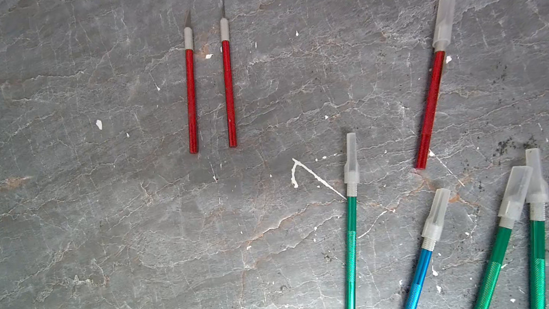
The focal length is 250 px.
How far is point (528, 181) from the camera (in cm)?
19.5
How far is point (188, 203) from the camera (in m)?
0.24
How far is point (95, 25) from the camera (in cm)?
26.3
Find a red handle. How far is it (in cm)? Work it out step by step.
Pixel: (431, 107)
Edges: (420, 168), (440, 51)
Size in pixels = √((440 - 420)² + (168 - 51)²) = 119 px
True size ≈ 9.4 cm
Depth = focal length · true size / size in pixels = 250 · 9.4 / 119 = 19.7 cm
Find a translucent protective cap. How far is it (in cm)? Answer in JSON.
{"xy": [435, 220], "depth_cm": 20.3}
